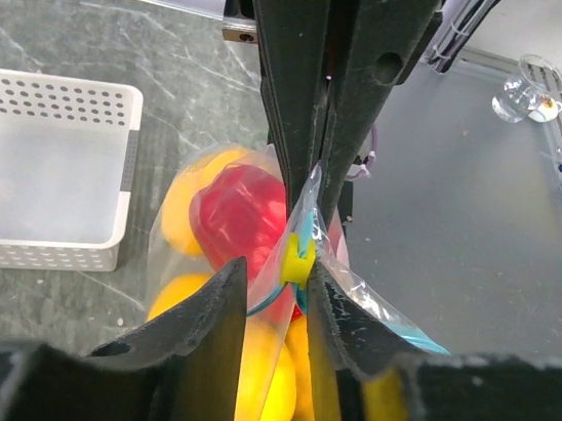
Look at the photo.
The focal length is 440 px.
camera depth of the white basket located at (5,96) = 518 mm.
camera depth of the surface at (41,332) = 448 mm.
camera depth of the surface at (179,110) = 626 mm.
camera depth of the surface at (219,297) = 107 mm.
